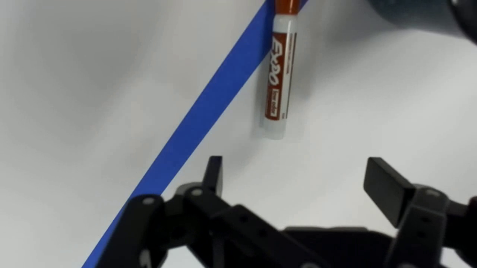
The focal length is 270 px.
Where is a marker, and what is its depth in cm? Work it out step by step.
Position in the image: (284, 37)
Opposite edges: (269, 68), (292, 70)
Apparent span = √((292 - 269)² + (70 - 68)²) = 23 px
Real span ≈ 1.7 cm
Depth = focal length × real span / apparent span = 270 × 1.7 / 23 = 20.0 cm
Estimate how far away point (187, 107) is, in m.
0.23
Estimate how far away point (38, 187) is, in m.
0.27
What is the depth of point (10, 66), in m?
0.21
